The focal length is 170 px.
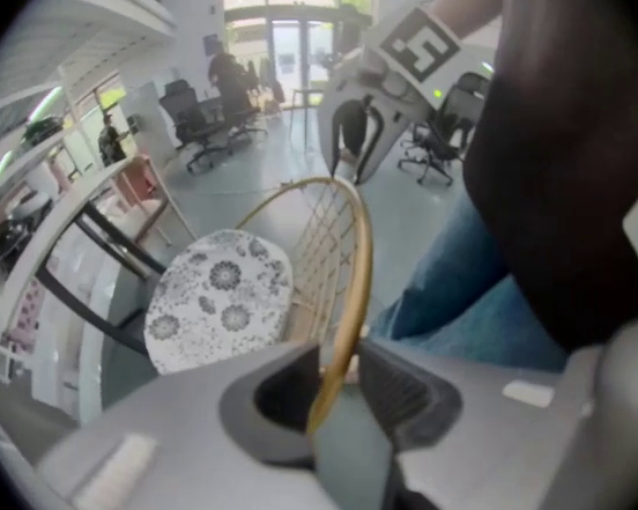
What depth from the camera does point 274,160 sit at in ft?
6.31

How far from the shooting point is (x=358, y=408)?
1.984 feet

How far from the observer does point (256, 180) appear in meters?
1.66

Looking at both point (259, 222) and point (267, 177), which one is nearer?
point (259, 222)

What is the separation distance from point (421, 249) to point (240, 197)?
5.185 feet

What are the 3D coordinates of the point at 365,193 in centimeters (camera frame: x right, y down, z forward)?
(41.7, -55.8, 148.3)

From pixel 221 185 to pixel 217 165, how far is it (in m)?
0.56

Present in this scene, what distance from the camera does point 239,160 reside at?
1.99 m

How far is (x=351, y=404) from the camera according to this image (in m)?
0.62

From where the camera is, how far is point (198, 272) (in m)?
0.44

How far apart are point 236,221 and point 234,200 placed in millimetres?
301

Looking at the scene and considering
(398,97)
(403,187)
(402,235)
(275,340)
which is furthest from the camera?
(403,187)

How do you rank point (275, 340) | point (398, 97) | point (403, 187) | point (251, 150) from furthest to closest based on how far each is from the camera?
point (251, 150) → point (403, 187) → point (275, 340) → point (398, 97)

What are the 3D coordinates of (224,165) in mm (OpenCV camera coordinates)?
(-1194, -1104, 1929)

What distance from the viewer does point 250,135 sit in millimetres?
2523

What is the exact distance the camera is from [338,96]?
0.14 metres

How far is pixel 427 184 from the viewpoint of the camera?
1.57m

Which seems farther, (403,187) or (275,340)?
(403,187)

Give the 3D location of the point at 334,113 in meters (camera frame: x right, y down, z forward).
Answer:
(0.014, -0.151, 0.155)

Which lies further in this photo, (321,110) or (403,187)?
(403,187)

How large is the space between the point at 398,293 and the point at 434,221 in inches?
30.41

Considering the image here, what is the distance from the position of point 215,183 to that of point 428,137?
218.5 cm

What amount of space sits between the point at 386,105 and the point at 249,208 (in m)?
1.44
